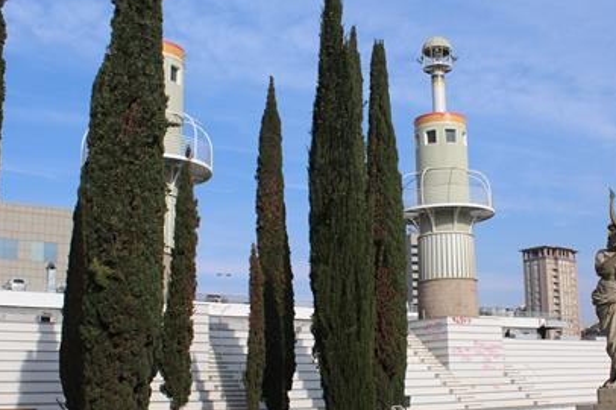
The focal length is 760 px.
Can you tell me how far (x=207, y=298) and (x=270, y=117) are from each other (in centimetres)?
1470

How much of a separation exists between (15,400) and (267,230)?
347 inches

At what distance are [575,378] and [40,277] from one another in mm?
37592

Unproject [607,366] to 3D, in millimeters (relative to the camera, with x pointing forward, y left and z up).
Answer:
(38553, -15813, -8526)

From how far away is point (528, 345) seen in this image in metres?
36.7

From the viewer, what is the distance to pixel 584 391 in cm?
3457

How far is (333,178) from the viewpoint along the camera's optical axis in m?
15.0

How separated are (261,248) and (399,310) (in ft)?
16.7

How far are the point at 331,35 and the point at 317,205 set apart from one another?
3634mm

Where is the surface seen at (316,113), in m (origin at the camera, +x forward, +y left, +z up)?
(16.00, -0.19, 1.91)

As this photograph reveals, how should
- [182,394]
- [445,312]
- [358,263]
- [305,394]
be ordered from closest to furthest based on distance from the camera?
[358,263] < [182,394] < [305,394] < [445,312]

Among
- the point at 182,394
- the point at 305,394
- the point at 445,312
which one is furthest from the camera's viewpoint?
the point at 445,312

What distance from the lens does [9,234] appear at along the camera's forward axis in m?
55.2

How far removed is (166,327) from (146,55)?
8.50 metres

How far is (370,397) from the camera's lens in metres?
14.0

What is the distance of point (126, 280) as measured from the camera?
14.7 metres

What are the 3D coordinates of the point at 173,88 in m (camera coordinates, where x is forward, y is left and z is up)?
(30.30, 5.14, 4.46)

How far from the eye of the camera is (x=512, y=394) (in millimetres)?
31148

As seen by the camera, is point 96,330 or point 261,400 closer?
point 96,330

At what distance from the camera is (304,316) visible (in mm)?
43223

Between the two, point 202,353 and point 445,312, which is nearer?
point 202,353

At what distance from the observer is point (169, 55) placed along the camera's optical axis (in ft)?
100

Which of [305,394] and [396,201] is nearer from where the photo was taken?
[396,201]
